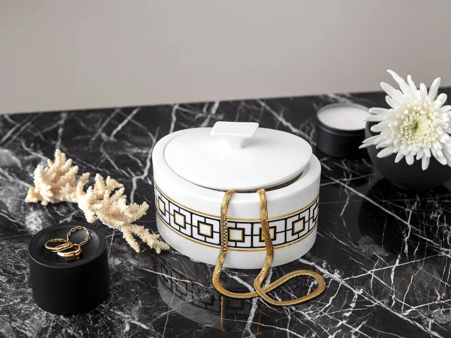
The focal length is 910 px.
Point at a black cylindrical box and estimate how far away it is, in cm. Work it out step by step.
Location: (69, 274)
Edge pixels: (67, 314), (71, 222)
Size in pixels = √((71 - 67)² + (314 - 222)²) = 92 px
True size ≈ 6.6 cm
Depth = focal length × true size / size in pixels = 910 × 6.6 / 92 = 65.3 cm
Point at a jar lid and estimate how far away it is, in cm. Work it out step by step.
Location: (238, 156)
Edge pixels: (164, 155), (311, 156)
Size in pixels = √((311 - 164)² + (156 - 155)²) = 147 px
True size ≈ 11.4 cm
Depth = focal length × true size / size in pixels = 910 × 11.4 / 147 = 70.6 cm
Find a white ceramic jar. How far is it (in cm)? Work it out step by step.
Location: (244, 173)
Edge pixels: (154, 179), (317, 205)
Size in pixels = √((317 - 154)² + (205 - 179)²) = 165 px
True size ≈ 12.7 cm
Depth = focal length × true size / size in pixels = 910 × 12.7 / 165 = 70.0 cm
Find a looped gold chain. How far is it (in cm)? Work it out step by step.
Location: (267, 261)
Edge pixels: (221, 203), (294, 303)
Size in pixels = √((294 - 221)² + (303 - 203)²) = 124 px
True size ≈ 9.4 cm
Depth = focal length × true size / size in pixels = 910 × 9.4 / 124 = 69.0 cm
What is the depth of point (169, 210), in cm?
71.0
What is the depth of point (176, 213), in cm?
70.6
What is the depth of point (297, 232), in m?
0.70
